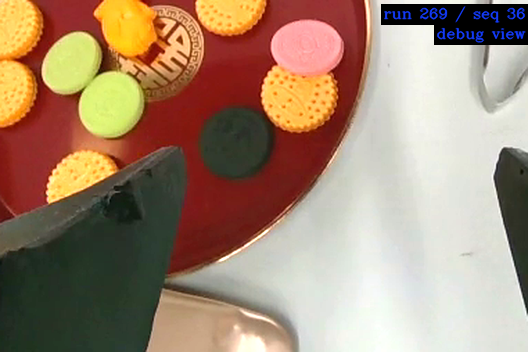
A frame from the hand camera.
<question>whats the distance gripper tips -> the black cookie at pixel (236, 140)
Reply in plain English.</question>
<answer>The distance from the fingertips to the black cookie at pixel (236, 140) is 19.3 centimeters.</answer>
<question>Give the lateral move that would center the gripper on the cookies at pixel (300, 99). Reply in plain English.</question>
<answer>For the fingers to line up with the cookies at pixel (300, 99), the hand should shift 2.5 centimeters to the left.</answer>
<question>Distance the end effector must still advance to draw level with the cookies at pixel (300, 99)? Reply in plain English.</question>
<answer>The approach depth from the fingertips to the cookies at pixel (300, 99) is about 13.1 centimeters.</answer>
